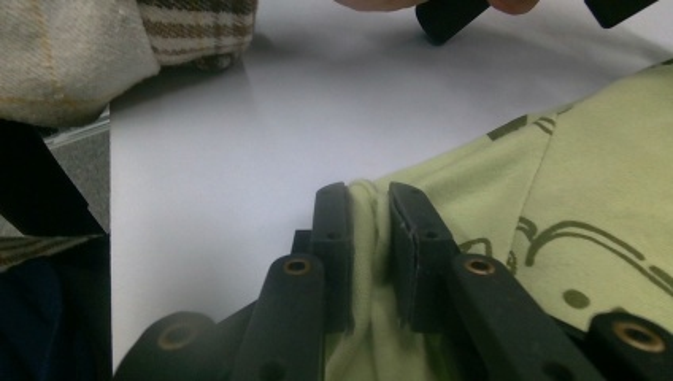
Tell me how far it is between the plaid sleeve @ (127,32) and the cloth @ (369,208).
about 5.2 in
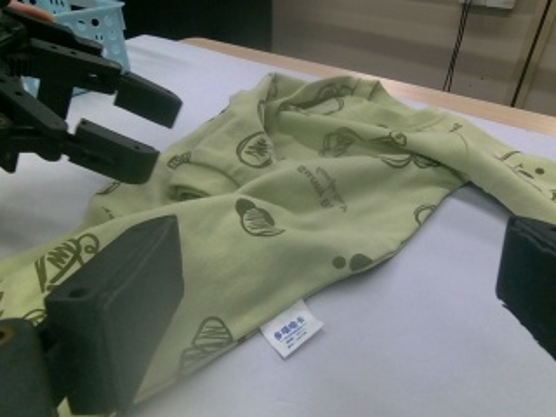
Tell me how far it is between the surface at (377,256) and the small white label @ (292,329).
about 2.5 in
